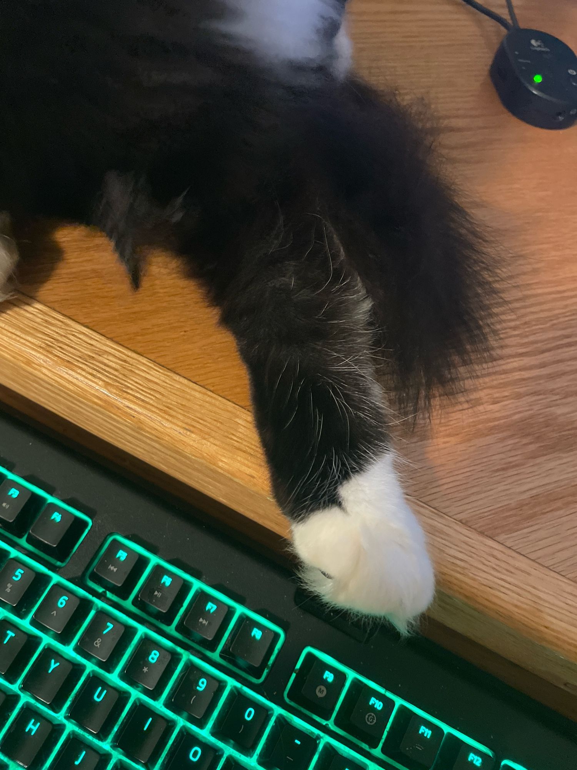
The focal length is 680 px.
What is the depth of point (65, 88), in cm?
24.4
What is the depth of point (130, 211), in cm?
26.2
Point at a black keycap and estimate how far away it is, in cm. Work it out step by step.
Position in the image: (317, 686)
Opposite edges: (311, 653), (323, 718)
Size in pixels = sqrt((323 - 311)**2 + (718 - 653)**2) = 66 px
True size ~ 2.2 cm
Depth = focal length * true size / size in pixels = 680 * 2.2 / 66 = 22.7 cm
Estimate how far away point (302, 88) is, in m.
0.266
